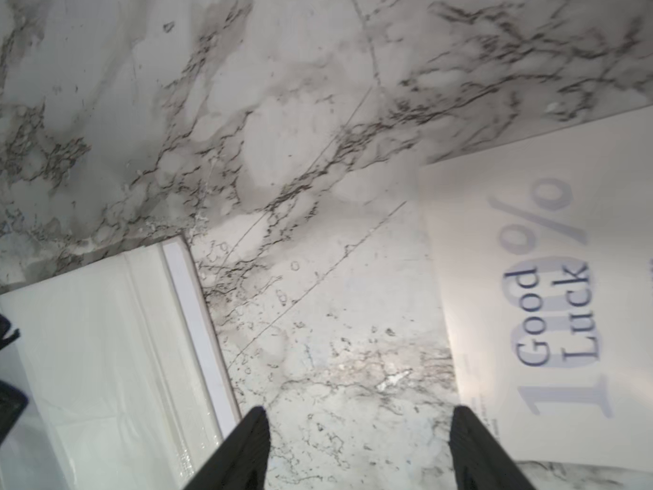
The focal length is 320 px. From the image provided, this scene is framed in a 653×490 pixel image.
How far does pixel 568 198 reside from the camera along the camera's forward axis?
122 mm

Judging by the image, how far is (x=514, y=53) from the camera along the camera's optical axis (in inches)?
4.86

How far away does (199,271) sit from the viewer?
0.756 ft

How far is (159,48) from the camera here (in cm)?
21.2

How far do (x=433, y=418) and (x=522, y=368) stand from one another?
2.17 inches

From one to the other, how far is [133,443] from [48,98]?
0.900ft

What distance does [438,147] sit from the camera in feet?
0.470

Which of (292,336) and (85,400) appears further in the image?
(85,400)

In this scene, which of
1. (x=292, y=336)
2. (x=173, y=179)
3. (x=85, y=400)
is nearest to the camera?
(x=292, y=336)

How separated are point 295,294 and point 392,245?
0.068 m

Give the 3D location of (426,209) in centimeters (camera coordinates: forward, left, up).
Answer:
(15.1, -4.9, 1.6)

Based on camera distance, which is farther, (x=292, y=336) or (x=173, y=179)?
(x=173, y=179)

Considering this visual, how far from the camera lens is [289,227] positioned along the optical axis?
18.9cm

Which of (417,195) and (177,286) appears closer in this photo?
(417,195)

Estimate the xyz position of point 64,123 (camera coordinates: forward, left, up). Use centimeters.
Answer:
(27.1, 20.0, 8.7)

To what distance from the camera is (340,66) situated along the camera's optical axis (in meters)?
0.159

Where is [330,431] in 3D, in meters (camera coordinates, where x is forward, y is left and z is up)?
(0.201, -0.004, -0.110)

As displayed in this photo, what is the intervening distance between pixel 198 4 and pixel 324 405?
234 mm

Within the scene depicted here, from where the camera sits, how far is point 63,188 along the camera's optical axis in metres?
0.286

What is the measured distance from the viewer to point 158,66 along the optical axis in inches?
8.49

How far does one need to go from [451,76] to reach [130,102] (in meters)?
0.212

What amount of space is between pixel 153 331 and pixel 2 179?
0.216 m

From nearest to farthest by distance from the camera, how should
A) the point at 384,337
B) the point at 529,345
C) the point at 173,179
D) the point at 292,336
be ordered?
the point at 529,345 → the point at 384,337 → the point at 292,336 → the point at 173,179
